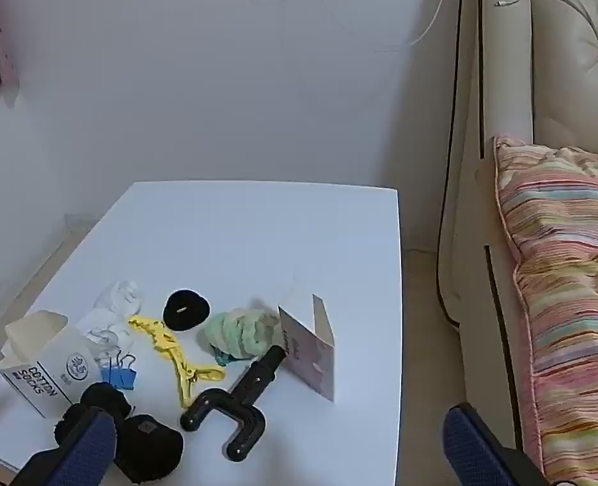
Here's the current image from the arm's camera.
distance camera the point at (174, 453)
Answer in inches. 7.7 in
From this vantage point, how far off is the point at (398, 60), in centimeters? 84.0 cm
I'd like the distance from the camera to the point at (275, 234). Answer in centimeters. 39.3 cm
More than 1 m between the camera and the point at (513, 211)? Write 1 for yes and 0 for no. 0
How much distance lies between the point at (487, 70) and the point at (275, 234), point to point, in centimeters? 52.5 cm
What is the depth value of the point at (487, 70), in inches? 23.9 in
